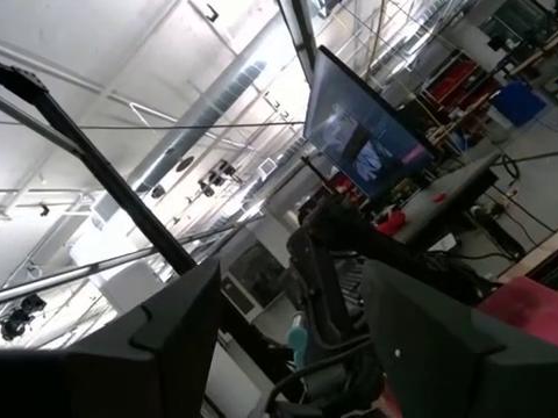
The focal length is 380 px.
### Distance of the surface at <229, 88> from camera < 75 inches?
No

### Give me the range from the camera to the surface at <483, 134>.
Its depth is about 512.9 centimeters.

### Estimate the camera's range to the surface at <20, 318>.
That's 434.8 centimeters.

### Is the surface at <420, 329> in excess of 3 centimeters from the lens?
Yes

